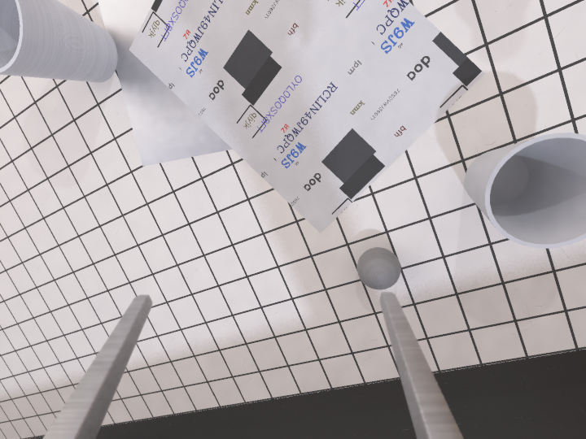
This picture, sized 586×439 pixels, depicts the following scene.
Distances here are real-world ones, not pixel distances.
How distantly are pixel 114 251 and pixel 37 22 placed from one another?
0.266m

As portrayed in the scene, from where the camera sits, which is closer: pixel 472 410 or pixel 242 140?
pixel 242 140

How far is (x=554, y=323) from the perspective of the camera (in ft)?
0.957

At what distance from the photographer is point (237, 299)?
0.375 metres

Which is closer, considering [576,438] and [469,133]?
[469,133]

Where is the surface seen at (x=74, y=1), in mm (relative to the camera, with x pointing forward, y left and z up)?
(330, 246, 246)

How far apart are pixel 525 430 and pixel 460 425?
0.240 ft

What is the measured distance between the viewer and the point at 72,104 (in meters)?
0.364

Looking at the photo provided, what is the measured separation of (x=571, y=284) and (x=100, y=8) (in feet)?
1.853

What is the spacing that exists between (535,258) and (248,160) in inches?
11.97

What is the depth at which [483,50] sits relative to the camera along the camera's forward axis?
25.2 centimetres

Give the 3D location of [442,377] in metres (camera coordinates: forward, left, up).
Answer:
(0.487, -0.248, -0.263)

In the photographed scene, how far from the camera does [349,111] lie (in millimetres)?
289

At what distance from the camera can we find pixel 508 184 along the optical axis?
0.269 metres

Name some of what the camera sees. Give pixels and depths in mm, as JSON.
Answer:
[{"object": "cup", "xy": [534, 189], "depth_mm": 255}, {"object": "ball", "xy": [378, 268], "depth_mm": 279}]

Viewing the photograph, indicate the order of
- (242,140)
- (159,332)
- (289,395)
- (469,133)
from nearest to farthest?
(469,133), (242,140), (289,395), (159,332)

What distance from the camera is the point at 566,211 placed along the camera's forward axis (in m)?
0.216

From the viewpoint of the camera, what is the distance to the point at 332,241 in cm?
32.6
